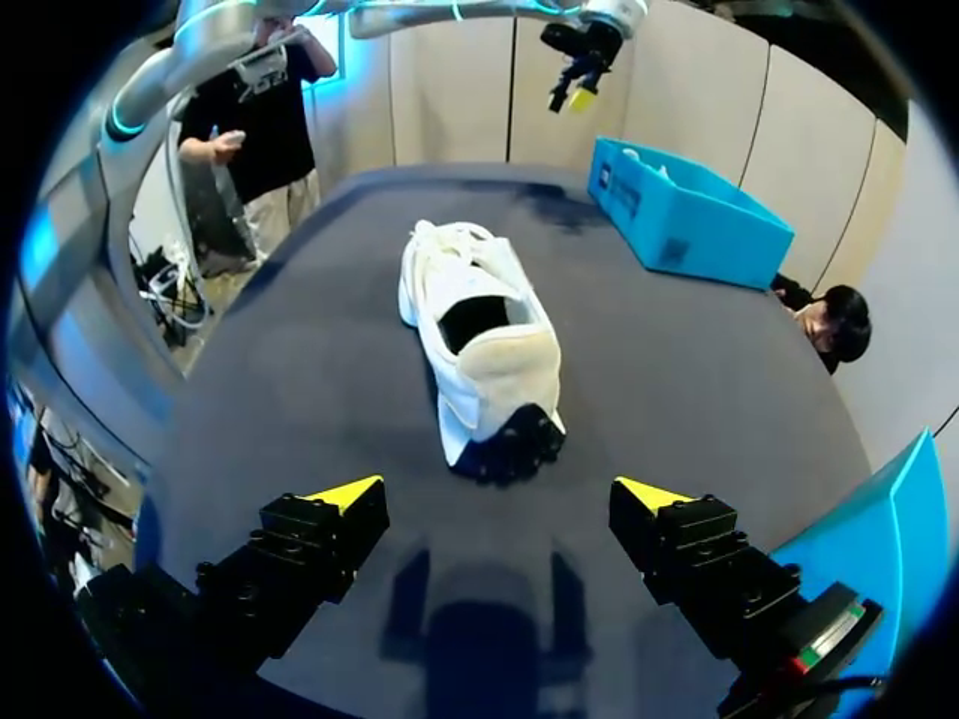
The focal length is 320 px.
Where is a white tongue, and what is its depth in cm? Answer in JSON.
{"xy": [471, 283], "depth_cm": 21.5}
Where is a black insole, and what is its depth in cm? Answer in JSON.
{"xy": [474, 315], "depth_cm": 22.1}
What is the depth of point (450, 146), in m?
1.47
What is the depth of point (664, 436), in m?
0.25
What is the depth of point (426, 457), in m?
0.23
